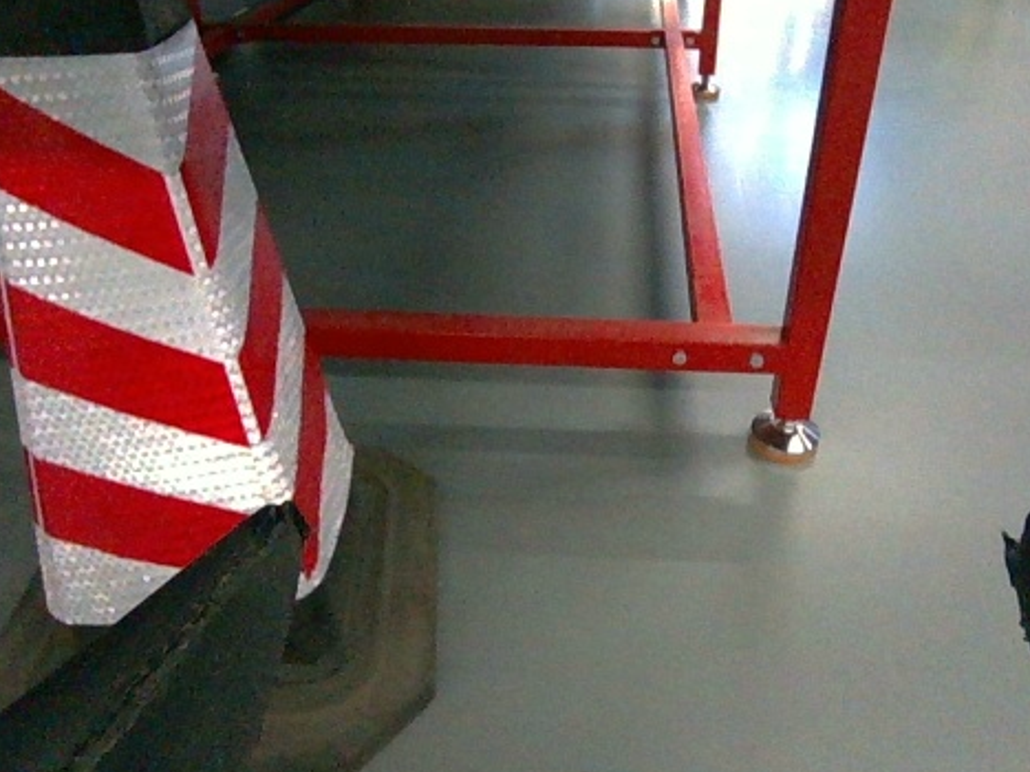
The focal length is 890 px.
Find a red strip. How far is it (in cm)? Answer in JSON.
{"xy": [40, 162], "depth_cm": 53.0}
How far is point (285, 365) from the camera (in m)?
0.690
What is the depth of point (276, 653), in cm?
9.6
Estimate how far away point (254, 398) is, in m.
0.627
